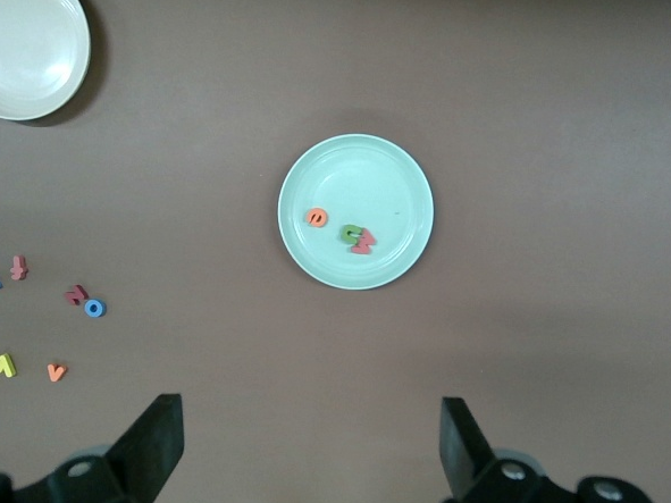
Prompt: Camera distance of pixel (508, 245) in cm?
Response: Approx. 58.1 cm.

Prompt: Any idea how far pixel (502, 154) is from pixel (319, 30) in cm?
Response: Approx. 28.5 cm.

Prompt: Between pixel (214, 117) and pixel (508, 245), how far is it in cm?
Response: Approx. 42.5 cm.

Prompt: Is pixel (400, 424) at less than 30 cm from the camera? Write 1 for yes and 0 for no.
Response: 0

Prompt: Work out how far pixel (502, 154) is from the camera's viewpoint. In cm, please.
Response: Approx. 56.6 cm.

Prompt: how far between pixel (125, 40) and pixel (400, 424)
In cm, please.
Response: Approx. 63.9 cm.

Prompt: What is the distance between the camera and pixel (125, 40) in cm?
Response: Approx. 57.1 cm.

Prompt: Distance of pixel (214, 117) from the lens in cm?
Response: Approx. 57.9 cm.

